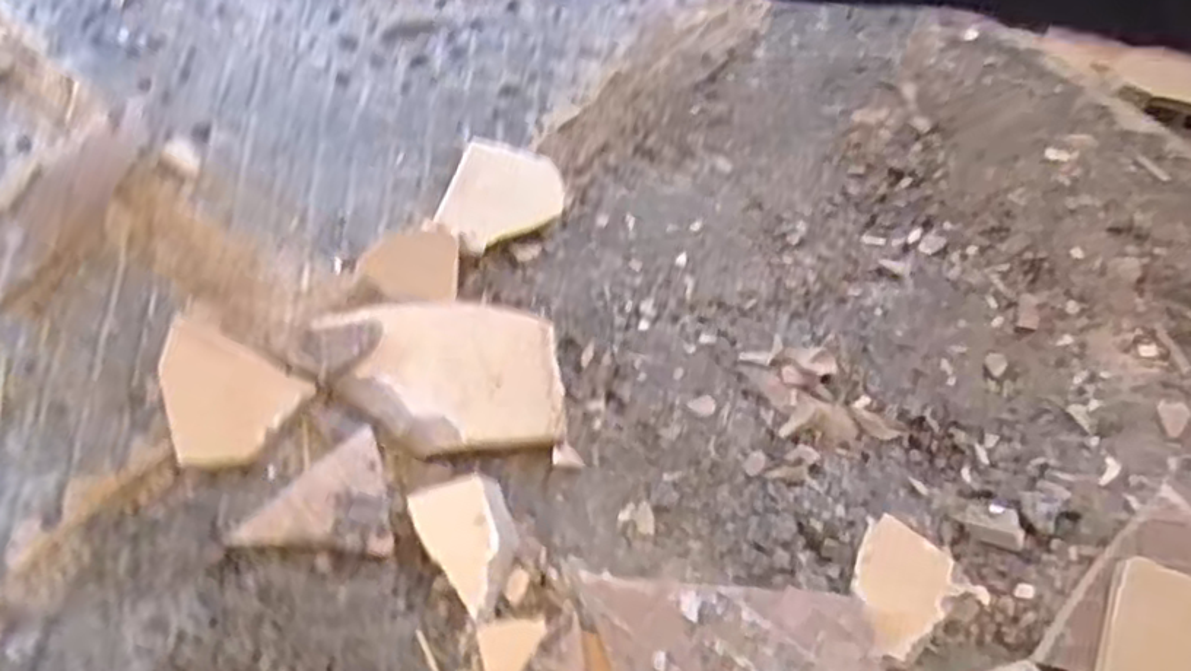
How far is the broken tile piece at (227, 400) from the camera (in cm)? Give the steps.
Edges: (160, 390), (316, 390)
Real size: about 8.4 cm
Size in the image = 316 - 160 = 156 px
Focal length: about 960 px
Depth = focal length * real size / size in the image = 960 * 8.4 / 156 = 51.7 cm
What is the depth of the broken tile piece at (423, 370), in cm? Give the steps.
Edges: (333, 387), (558, 365)
Real size: about 12.4 cm
Size in the image = sqrt((558 - 333)^2 + (387 - 365)^2) = 226 px
Depth = focal length * real size / size in the image = 960 * 12.4 / 226 = 52.7 cm
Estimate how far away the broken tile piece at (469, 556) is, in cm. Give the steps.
Edges: (440, 482), (491, 616)
Real size: about 7.3 cm
Size in the image = sqrt((491 - 440)^2 + (616 - 482)^2) = 143 px
Depth = focal length * real size / size in the image = 960 * 7.3 / 143 = 49.0 cm
